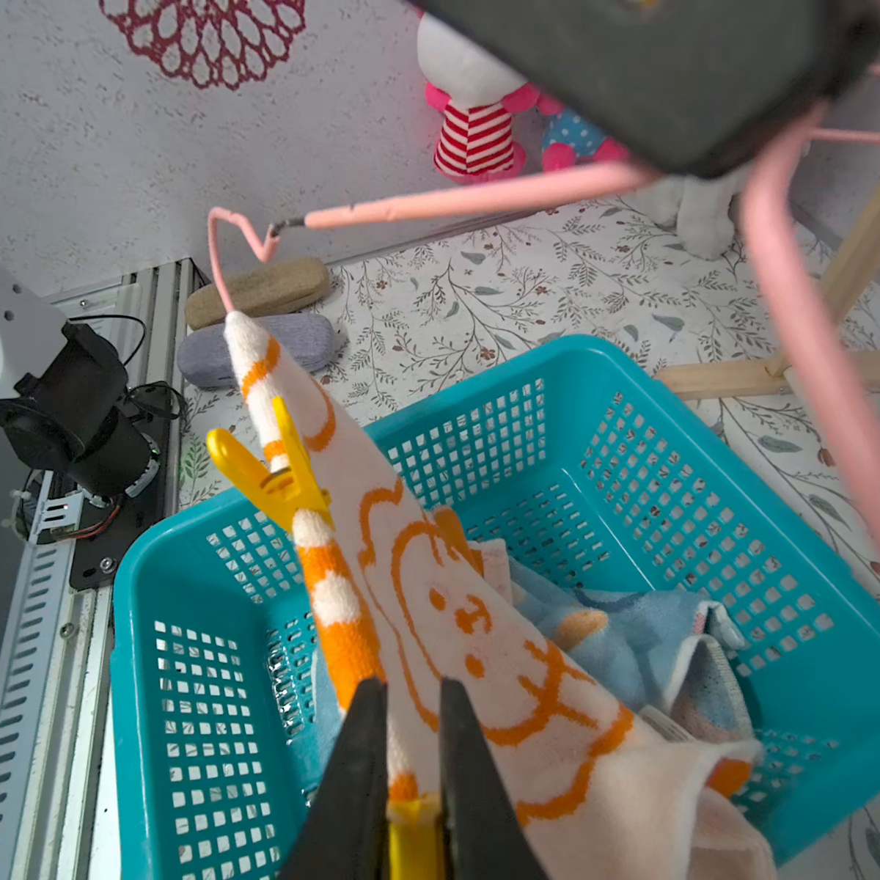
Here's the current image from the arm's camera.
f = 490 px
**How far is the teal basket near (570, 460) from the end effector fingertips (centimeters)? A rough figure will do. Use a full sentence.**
From the end effector fingertips to the teal basket it is 33 centimeters.

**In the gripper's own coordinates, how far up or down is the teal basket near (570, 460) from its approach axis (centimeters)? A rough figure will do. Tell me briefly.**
You'd move 11 centimeters down.

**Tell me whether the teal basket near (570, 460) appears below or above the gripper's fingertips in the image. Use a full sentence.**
The teal basket near (570, 460) appears above the gripper's fingertips in the image.

